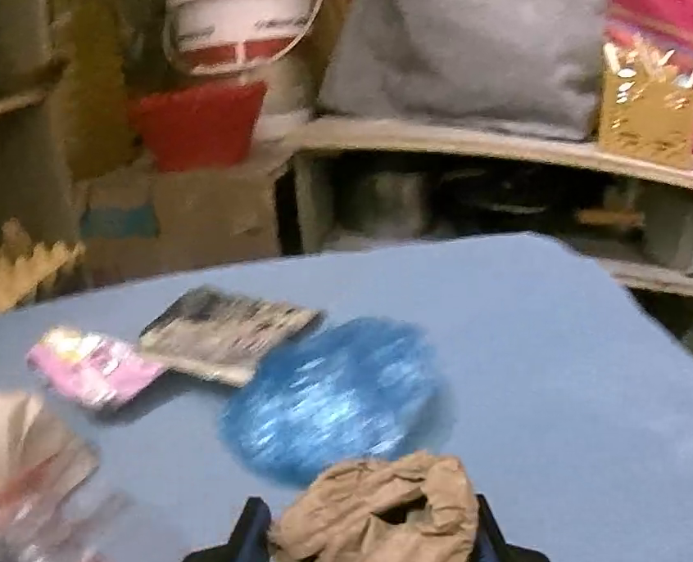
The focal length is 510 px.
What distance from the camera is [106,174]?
794 millimetres

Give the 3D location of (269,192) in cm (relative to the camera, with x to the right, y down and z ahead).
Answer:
(-10.2, -11.9, 66.1)

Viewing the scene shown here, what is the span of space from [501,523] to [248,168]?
2.076 feet

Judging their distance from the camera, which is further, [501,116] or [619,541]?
[501,116]

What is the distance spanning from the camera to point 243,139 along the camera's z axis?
0.776 meters

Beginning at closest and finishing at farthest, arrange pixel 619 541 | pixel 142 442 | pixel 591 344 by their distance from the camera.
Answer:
pixel 619 541 → pixel 142 442 → pixel 591 344

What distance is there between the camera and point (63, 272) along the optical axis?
692 millimetres

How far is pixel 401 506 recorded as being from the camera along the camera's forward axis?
0.310ft

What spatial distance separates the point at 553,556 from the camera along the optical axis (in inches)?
7.21

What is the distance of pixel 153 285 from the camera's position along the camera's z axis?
432 millimetres

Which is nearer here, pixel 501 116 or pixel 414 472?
pixel 414 472

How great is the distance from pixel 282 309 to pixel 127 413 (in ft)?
0.421

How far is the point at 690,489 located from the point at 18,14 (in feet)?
3.098

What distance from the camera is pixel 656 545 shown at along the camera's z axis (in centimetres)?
17.8

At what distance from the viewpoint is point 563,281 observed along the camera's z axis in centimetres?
41.5

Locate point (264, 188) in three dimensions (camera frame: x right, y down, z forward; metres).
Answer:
(-0.107, -0.125, 0.659)

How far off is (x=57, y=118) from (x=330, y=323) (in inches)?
23.98

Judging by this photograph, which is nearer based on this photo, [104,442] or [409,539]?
[409,539]

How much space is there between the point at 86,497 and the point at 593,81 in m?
0.831

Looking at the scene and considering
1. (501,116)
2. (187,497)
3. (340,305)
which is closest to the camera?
(187,497)

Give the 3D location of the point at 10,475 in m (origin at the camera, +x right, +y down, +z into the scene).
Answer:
(-0.161, 0.083, 0.187)

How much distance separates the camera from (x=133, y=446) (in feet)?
0.854

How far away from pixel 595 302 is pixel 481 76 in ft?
1.640
